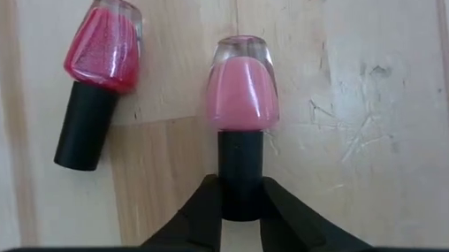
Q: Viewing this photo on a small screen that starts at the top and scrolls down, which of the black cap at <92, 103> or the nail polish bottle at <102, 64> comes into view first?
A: The nail polish bottle.
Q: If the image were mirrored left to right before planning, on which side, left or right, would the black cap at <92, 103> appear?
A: Right.
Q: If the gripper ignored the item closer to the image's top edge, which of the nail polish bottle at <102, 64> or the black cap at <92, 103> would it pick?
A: The black cap.
